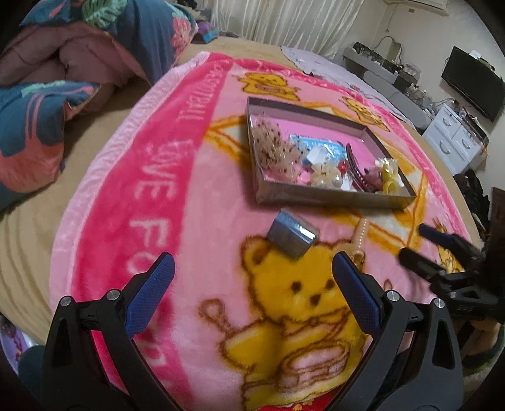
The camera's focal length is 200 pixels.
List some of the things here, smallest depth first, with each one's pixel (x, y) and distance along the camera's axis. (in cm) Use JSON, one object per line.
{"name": "pink teddy bear blanket", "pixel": [240, 324], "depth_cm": 14.2}
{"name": "silver metallic box", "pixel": [291, 234], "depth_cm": 17.3}
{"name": "gray open box", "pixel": [266, 191], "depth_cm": 21.3}
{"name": "spotted tulle scrunchie", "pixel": [282, 157], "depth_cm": 24.9}
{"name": "blue plastic packet", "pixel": [336, 152], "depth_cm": 33.5}

